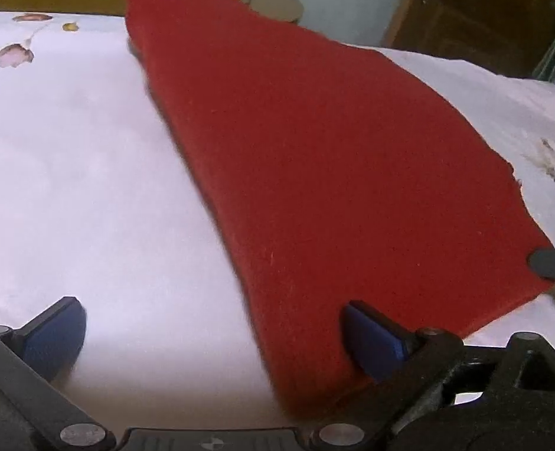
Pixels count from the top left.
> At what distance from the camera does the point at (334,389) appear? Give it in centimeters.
13.9 centimeters.
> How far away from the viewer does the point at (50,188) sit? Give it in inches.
7.1 inches.
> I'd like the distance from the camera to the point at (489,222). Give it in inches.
9.3 inches.
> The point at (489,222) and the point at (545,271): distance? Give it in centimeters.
4.8 centimeters.
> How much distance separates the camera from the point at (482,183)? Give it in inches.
10.3 inches.
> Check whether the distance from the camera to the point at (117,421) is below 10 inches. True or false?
True.
